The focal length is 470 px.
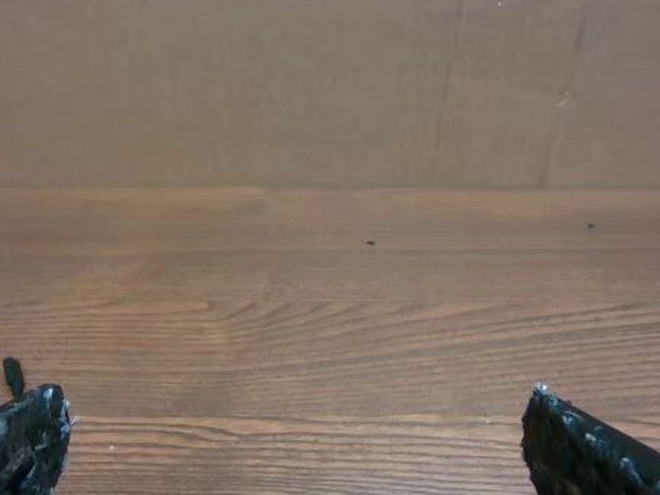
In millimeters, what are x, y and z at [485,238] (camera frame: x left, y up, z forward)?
(-167, 9, 515)

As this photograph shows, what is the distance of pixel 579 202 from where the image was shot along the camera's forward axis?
23.73 inches

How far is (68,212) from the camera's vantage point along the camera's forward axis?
0.542 metres

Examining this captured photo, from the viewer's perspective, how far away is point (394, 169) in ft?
2.046

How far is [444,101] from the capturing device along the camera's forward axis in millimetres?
584

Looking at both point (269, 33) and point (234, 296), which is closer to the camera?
point (234, 296)

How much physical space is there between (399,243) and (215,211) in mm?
219

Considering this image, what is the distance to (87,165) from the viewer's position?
0.602 m

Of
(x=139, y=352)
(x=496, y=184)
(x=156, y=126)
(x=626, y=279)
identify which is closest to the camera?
(x=139, y=352)

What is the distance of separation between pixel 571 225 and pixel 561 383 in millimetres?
267

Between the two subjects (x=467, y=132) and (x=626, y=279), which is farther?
(x=467, y=132)

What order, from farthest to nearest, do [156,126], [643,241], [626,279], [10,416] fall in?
1. [156,126]
2. [643,241]
3. [626,279]
4. [10,416]

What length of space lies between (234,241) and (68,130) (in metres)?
0.287

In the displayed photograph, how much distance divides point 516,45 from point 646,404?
414mm

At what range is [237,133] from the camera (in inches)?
23.26

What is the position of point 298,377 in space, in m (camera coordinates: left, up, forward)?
(0.023, -0.092, 0.331)

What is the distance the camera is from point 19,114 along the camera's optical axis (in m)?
0.567

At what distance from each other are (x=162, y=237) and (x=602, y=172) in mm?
566

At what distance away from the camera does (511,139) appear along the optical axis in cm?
61.1

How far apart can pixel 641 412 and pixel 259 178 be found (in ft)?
1.545

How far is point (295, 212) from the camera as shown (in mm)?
555

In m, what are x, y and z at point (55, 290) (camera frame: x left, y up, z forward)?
(0.248, -0.039, 0.409)

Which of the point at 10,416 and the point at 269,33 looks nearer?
the point at 10,416
